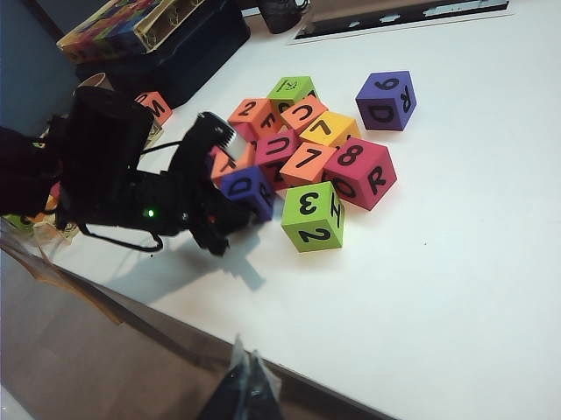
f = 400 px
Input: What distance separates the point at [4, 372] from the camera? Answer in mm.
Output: About 1668 millimetres from the camera.
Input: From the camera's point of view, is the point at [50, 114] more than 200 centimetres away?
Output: yes
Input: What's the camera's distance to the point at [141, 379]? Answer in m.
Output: 1.362 metres or so.
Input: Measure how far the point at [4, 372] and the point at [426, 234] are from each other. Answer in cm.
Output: The distance is about 195.5 centimetres.
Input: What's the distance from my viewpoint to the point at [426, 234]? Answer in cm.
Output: The point at [426, 234] sits about 38.2 centimetres away.
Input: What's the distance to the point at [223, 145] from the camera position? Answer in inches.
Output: I'd estimate 14.6 inches.
